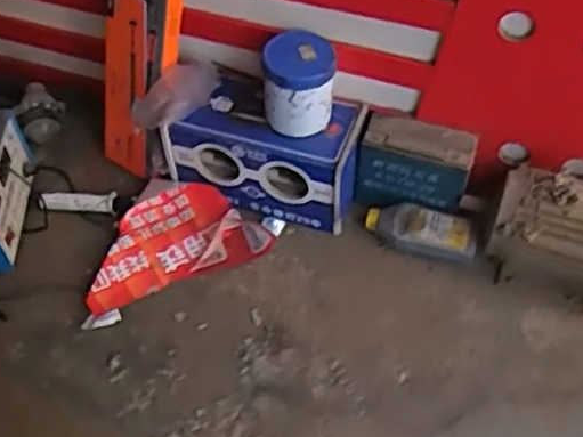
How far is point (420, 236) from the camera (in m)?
1.279
